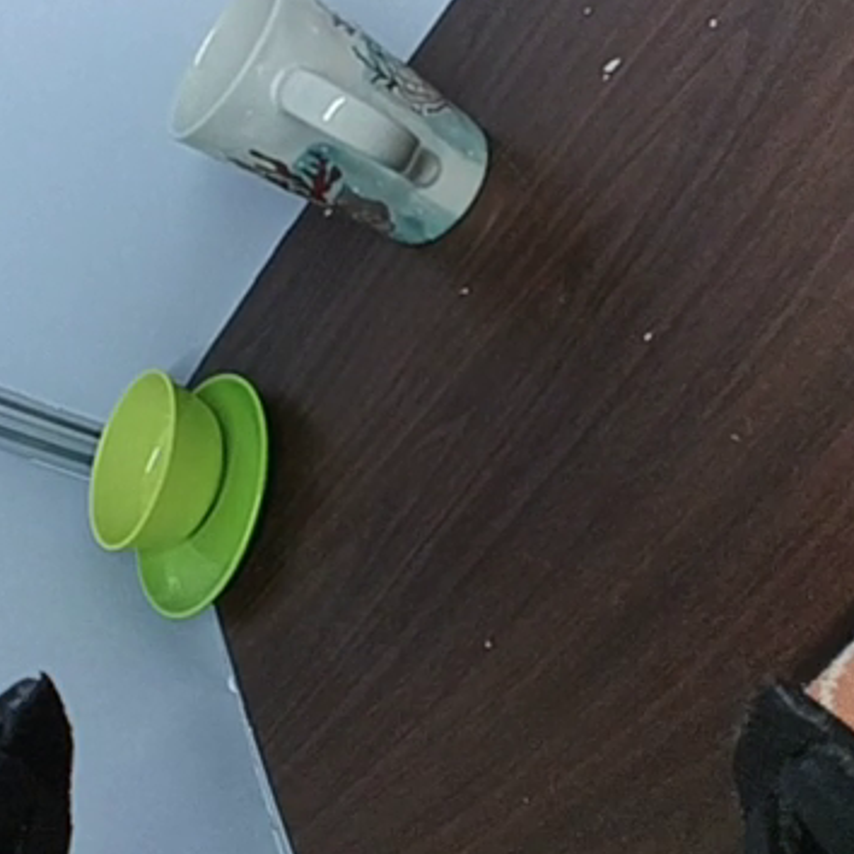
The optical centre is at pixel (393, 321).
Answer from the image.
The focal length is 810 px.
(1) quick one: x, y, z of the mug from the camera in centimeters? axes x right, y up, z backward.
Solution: (-4.0, 8.6, -30.4)
